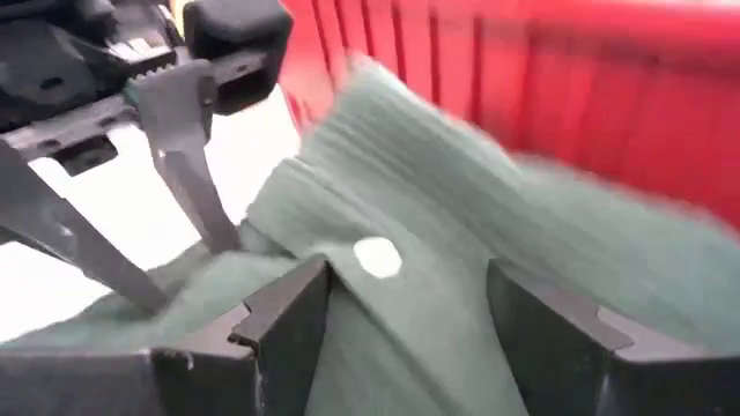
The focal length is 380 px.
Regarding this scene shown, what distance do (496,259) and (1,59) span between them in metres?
0.160

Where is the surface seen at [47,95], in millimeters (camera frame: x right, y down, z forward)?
(-110, -39, 126)

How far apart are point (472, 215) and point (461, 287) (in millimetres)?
25

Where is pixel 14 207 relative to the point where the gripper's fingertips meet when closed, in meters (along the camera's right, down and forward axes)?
(-0.119, -0.019, 0.003)

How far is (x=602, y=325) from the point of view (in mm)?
66

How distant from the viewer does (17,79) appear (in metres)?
0.119

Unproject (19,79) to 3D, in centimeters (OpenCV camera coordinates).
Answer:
(-11.3, -4.2, 11.9)

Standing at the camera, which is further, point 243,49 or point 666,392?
point 243,49

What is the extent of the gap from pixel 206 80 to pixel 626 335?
159 millimetres

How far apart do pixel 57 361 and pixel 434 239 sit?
0.319 ft

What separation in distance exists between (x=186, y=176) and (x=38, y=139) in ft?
0.152

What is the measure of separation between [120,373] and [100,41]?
0.148m

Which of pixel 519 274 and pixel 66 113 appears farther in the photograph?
pixel 66 113

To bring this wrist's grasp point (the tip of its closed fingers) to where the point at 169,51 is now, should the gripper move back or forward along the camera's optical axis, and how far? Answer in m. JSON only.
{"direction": "forward", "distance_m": 0.041}

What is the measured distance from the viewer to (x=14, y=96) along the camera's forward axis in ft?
0.394

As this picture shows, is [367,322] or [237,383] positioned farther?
[367,322]

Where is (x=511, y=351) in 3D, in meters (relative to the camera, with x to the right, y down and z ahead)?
(0.034, 0.034, 0.090)

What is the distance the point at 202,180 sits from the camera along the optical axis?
0.151m

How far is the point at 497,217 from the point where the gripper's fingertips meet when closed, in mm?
34

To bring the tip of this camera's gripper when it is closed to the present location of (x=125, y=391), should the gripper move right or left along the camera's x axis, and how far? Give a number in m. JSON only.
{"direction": "left", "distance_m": 0.034}

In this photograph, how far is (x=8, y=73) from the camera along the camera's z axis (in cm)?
11.6

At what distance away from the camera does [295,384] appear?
0.076 m

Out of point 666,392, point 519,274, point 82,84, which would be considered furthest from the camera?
point 82,84

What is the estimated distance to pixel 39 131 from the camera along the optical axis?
0.412ft

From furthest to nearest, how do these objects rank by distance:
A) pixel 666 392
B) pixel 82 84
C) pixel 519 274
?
pixel 82 84, pixel 519 274, pixel 666 392

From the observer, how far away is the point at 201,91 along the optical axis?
0.151 meters

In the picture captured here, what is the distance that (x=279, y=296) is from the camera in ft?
0.252
